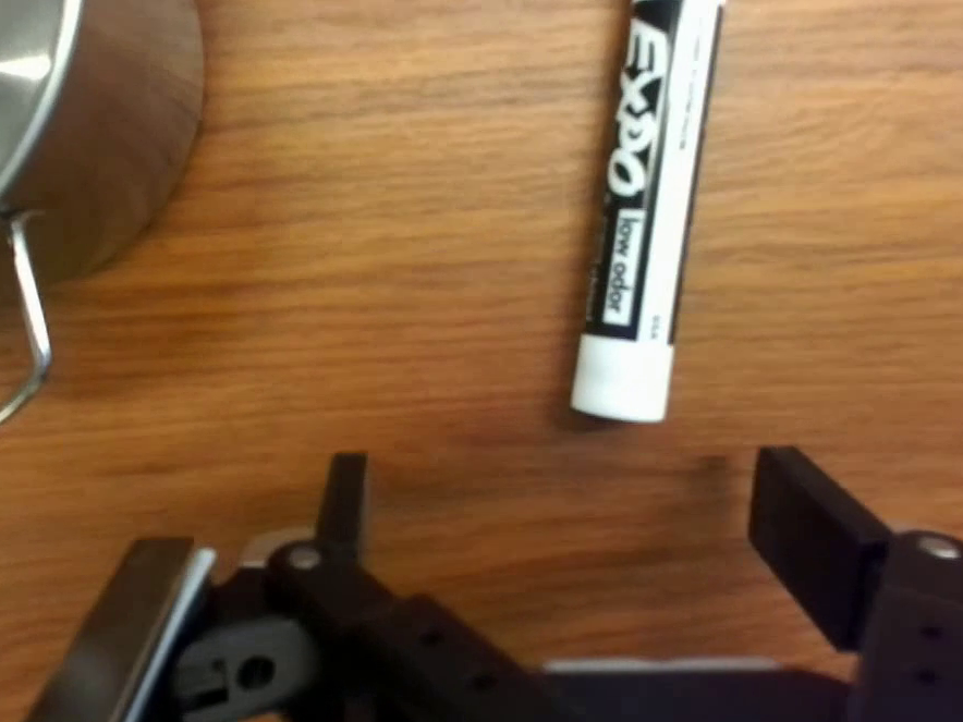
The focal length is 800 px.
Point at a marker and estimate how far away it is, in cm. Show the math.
Location: (659, 194)
Edge pixels: (606, 200), (691, 213)
Size in pixels = sqrt((691 - 606)^2 + (213 - 200)^2) = 86 px
True size ≈ 1.7 cm
Depth = focal length * true size / size in pixels = 800 * 1.7 / 86 = 15.8 cm
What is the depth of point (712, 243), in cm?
17.3
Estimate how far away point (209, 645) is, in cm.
10.9
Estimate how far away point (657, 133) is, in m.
0.157
